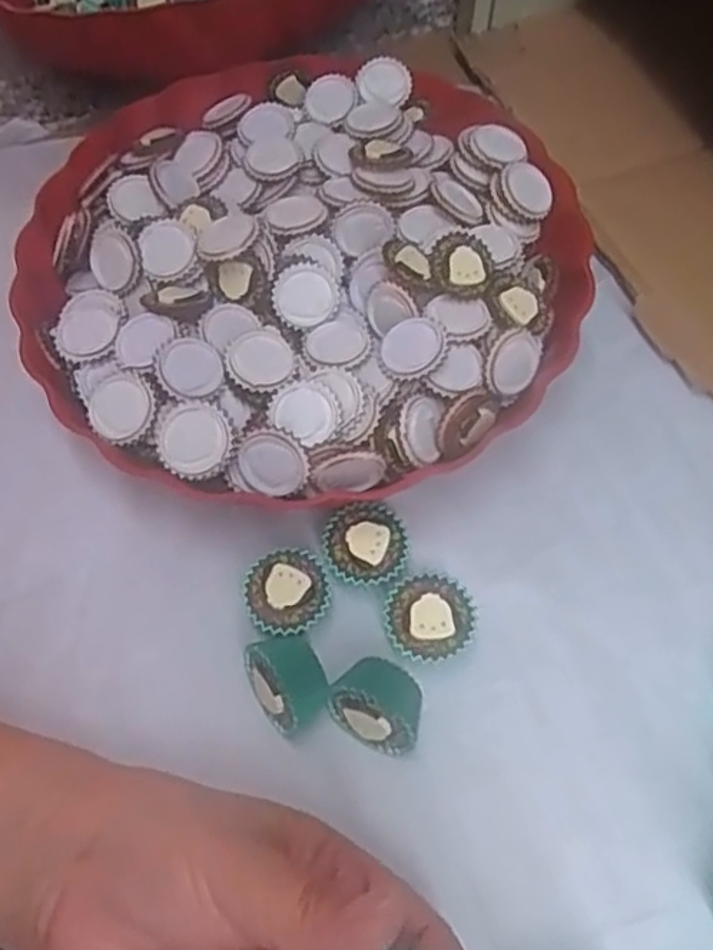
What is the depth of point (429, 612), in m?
0.295
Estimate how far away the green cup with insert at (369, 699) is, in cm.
28.6
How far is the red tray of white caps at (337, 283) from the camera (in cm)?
36.9
